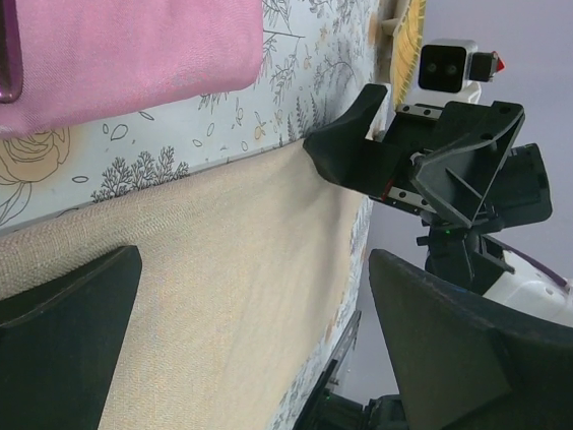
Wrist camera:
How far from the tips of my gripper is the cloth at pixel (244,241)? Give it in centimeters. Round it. It measures 10 centimeters.
